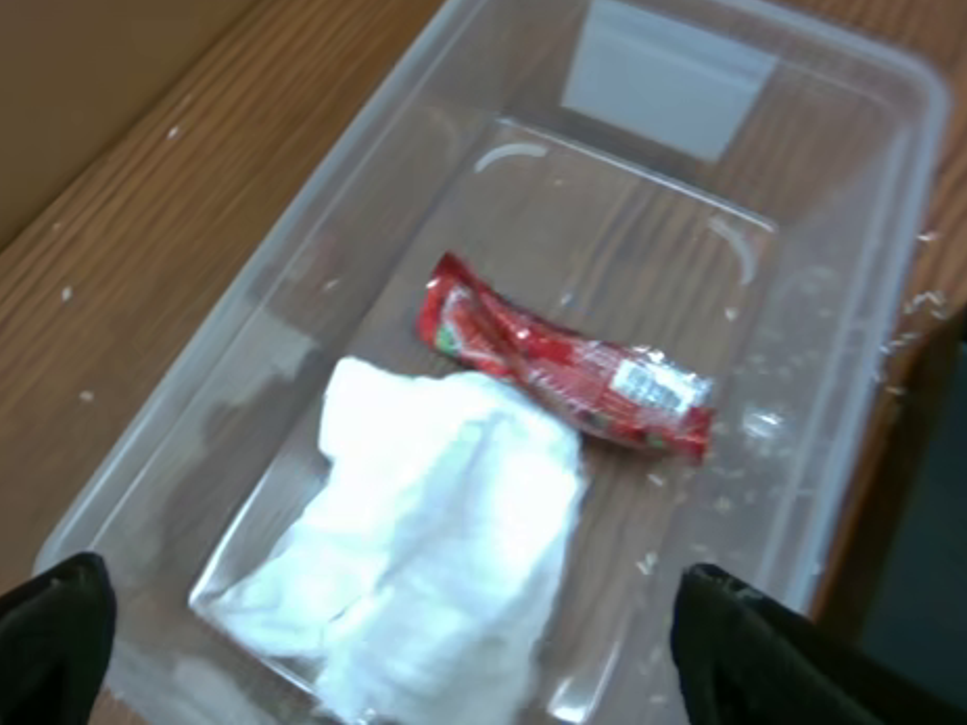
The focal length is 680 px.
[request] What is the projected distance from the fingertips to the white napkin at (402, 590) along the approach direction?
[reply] roughly 12.0 centimeters
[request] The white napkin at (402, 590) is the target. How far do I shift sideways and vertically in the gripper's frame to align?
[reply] right: 0.3 centimeters, down: 12.2 centimeters
